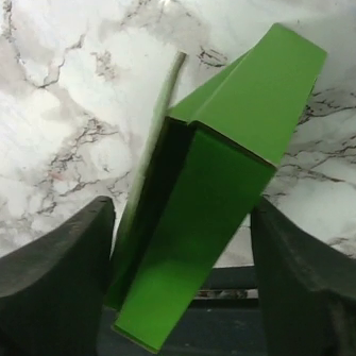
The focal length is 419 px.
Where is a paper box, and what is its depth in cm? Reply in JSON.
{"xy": [206, 215], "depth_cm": 12.4}
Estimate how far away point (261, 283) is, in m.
0.13
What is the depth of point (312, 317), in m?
0.07
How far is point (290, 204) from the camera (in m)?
0.21
